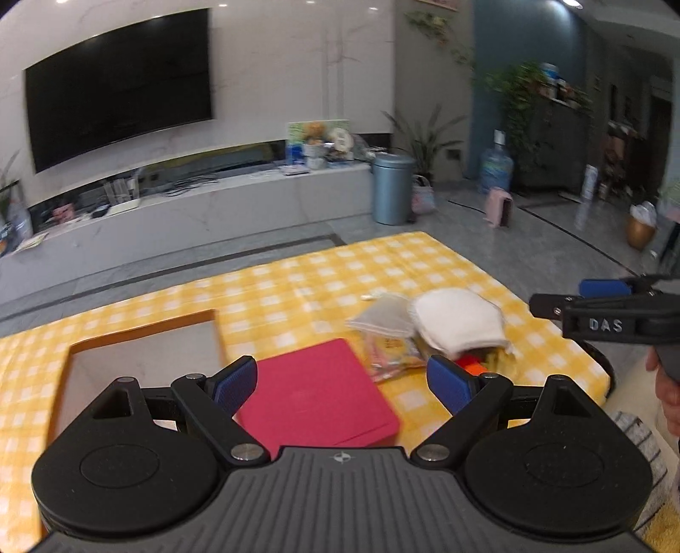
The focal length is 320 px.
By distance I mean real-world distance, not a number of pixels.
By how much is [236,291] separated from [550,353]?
0.55 meters

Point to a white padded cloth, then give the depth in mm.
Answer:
(457, 326), 387 mm

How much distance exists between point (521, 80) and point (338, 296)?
2.57m

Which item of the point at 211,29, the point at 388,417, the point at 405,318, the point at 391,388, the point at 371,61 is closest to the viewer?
the point at 388,417

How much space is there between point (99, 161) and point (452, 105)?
241.5cm

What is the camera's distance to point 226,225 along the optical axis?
163.6 centimetres

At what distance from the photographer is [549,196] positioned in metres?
2.52

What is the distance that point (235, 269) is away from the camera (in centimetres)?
142.3

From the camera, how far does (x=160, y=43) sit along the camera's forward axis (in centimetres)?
108.1

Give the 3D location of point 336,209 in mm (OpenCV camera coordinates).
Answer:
(-27, -433, 1851)

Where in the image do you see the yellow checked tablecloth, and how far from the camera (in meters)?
(298, 281), 0.591 meters

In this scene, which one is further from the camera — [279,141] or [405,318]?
[279,141]

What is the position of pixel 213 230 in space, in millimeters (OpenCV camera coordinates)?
(-691, -286, 1620)

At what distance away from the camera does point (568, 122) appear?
215.6cm

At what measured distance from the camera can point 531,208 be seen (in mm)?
2190

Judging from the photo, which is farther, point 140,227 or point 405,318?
point 140,227

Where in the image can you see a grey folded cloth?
(385, 319)

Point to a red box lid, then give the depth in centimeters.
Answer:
(317, 394), 24.2 centimeters

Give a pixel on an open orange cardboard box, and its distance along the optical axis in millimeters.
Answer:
[145, 336], 318 millimeters

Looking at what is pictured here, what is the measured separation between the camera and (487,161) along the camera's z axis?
89.87 inches

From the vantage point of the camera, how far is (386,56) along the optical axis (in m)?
1.67

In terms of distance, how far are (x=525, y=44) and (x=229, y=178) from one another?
271.9 cm
